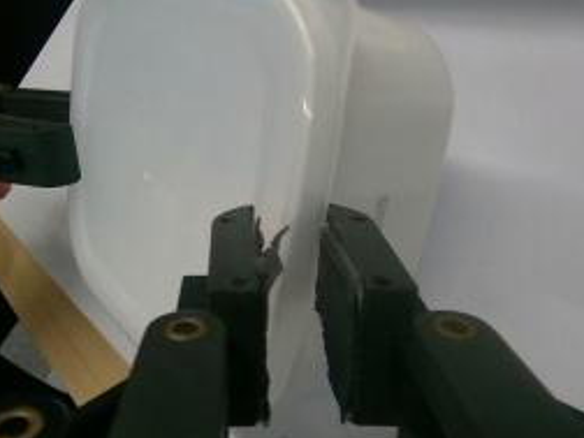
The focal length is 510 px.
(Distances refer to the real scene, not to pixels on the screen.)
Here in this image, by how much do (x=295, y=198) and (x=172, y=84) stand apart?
6.2 cm

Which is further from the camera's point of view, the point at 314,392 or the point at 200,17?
the point at 314,392

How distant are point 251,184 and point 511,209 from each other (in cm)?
9.6

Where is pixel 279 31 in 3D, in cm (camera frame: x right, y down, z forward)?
(-0.3, -3.6, 9.6)

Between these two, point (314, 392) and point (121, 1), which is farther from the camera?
point (314, 392)

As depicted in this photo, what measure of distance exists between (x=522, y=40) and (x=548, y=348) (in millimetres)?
110

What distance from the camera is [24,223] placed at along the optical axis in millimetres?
343

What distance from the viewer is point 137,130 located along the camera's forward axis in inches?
6.33

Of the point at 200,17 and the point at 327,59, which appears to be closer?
the point at 327,59

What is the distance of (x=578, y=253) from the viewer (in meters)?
0.152

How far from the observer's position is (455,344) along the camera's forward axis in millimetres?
68

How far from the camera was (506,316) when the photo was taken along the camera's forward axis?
0.155 m

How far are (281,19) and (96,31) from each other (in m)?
0.101

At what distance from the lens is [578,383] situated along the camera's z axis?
0.139 meters

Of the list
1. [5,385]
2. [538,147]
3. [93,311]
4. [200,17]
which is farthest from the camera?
[5,385]

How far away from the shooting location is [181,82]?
0.134 metres

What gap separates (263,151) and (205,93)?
30 mm

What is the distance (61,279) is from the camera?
0.289 metres

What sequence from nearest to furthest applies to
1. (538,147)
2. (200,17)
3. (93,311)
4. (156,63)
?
(200,17) < (156,63) < (538,147) < (93,311)

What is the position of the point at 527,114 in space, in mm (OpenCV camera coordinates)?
(78, -35, 177)

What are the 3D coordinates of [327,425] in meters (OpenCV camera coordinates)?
(0.012, 0.069, 0.170)

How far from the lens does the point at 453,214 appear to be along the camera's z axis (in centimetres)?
17.6

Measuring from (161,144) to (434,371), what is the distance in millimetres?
114
